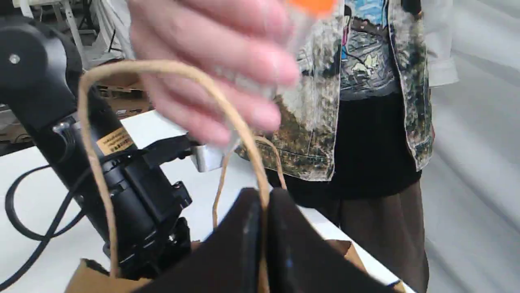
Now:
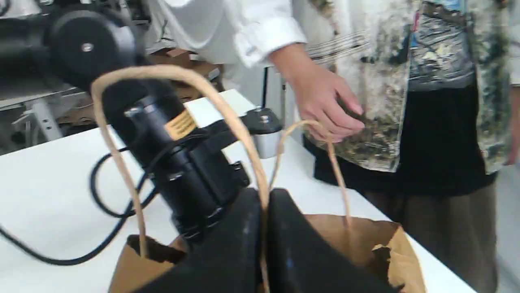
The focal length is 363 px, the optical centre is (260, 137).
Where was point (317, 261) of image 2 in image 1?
on the gripper
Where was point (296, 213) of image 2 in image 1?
on the gripper
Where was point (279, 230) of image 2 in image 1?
on the gripper
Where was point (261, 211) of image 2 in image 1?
on the gripper
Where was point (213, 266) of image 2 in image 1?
on the gripper
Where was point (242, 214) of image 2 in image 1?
on the gripper
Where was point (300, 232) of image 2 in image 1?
on the gripper
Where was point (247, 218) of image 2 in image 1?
on the gripper
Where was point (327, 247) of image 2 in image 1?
on the gripper
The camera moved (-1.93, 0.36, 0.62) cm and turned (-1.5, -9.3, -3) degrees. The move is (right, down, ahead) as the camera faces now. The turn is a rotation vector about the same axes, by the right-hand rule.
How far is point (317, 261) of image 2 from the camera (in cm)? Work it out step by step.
Match in image 1: it moves with the camera, so can't triangulate
Depth ≈ 7.3 cm
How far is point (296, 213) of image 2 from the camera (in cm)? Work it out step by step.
Match in image 1: it moves with the camera, so can't triangulate
Depth ≈ 9.7 cm
